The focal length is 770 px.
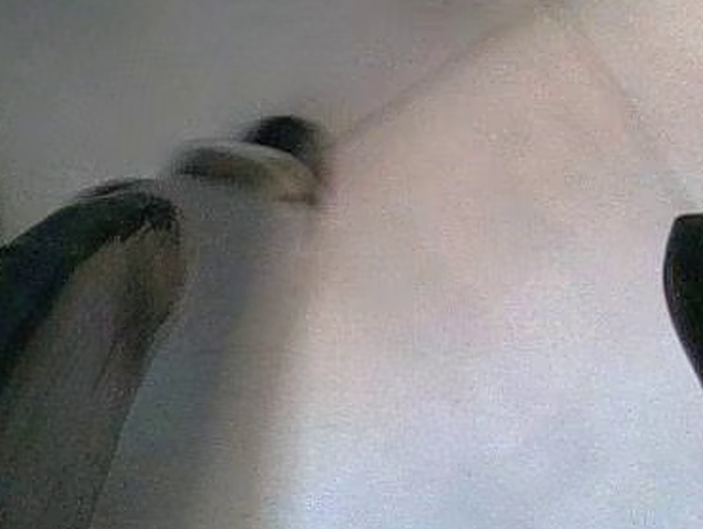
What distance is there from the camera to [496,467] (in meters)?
0.64

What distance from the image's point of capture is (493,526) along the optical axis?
2.152ft

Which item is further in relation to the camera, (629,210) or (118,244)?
(629,210)

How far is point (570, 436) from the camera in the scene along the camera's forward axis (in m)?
0.63

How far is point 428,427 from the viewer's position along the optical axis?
2.099 feet

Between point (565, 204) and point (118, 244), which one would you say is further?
point (565, 204)

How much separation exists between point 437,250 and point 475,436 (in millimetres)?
156

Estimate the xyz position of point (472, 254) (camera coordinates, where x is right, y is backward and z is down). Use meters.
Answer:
(0.095, -0.611, -0.009)

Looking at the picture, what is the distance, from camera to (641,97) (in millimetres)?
606

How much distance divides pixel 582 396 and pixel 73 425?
0.60 metres

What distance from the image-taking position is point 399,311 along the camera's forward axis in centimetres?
61.7

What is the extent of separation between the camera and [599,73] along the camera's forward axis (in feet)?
1.96

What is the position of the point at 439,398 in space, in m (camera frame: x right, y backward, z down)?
(0.071, -0.634, 0.106)

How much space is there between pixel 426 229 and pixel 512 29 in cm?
16.7

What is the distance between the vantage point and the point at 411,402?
2.087 feet

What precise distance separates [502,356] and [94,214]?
0.56 m

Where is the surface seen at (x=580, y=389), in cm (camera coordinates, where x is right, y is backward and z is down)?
(18.2, -62.8, 9.8)

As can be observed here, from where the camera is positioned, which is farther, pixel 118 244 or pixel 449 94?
pixel 449 94

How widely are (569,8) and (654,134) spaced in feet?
0.41

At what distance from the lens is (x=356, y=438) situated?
0.64 m

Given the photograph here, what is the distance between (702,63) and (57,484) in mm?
635
